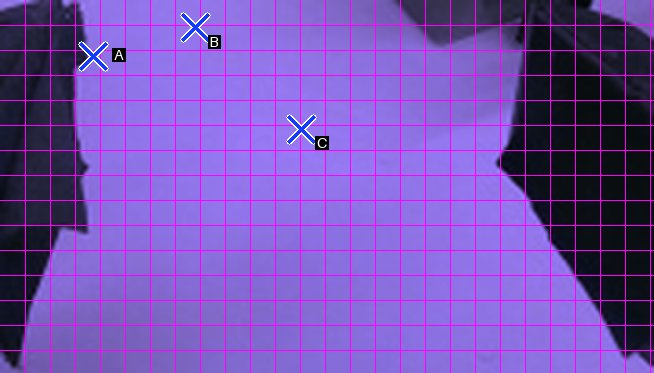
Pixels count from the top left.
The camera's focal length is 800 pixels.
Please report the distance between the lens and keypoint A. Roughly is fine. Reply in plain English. Approximately 20 centimeters.
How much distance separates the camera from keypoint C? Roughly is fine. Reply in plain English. The camera is 21 centimeters from keypoint C.
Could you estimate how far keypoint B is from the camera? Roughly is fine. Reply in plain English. Estimated at 22 centimeters.
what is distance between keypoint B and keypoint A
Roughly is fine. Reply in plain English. Roughly 3 centimeters.
